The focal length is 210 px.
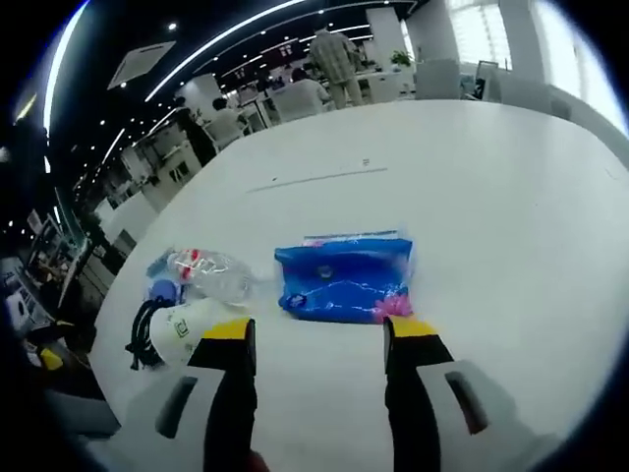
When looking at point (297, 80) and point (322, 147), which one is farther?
point (297, 80)

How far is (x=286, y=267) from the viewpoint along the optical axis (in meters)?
0.20

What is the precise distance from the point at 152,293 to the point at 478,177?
0.59 m

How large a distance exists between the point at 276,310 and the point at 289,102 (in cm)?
229.6

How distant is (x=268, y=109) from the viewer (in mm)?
3303

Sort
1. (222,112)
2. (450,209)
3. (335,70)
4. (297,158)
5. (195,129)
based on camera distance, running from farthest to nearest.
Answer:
1. (195,129)
2. (222,112)
3. (335,70)
4. (297,158)
5. (450,209)

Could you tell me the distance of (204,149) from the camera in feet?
9.27

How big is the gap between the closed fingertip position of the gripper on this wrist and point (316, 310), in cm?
6.0

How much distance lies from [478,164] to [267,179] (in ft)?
1.44

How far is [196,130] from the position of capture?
8.506 feet

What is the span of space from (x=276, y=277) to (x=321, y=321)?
84 millimetres

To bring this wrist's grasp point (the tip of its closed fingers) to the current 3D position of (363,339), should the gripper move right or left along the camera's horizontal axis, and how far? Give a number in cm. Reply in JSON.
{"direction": "right", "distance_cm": 2.8}

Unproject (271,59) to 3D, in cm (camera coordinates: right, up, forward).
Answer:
(-67.0, 250.0, 216.8)

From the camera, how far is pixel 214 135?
2.27 m

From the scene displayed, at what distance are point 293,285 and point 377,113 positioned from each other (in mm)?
669

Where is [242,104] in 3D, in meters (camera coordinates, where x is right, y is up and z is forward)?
(-1.279, 2.155, 2.853)

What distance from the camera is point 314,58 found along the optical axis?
1811mm

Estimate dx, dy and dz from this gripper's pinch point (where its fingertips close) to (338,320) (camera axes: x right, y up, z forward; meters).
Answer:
(0.008, -0.025, 0.051)

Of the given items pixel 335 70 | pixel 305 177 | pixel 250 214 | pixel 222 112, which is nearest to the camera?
pixel 250 214

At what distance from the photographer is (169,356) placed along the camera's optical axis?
14.6 cm

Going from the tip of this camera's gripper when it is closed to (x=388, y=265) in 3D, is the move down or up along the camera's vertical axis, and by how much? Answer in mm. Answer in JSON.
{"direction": "up", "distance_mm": 26}

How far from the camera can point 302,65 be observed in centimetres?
215.1

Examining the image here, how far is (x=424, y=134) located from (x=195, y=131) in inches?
134.35

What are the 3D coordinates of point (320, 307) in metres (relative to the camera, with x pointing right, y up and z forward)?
(0.003, -0.069, 0.184)

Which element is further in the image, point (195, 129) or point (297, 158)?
point (195, 129)

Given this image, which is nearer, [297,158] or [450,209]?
[450,209]

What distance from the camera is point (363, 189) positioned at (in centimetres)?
31.8
